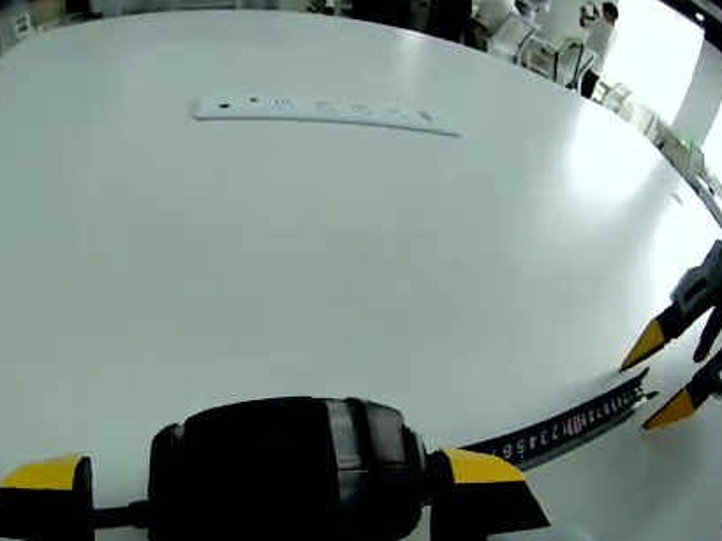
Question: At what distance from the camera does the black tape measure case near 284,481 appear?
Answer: It's roughly 70 mm from the lens.

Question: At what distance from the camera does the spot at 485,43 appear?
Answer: It's roughly 2820 mm from the lens.

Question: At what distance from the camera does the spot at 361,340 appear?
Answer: It's roughly 193 mm from the lens.

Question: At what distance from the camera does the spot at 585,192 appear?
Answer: It's roughly 424 mm from the lens.

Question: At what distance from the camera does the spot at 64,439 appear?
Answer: It's roughly 113 mm from the lens.

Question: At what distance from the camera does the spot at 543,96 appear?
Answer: It's roughly 734 mm from the lens.

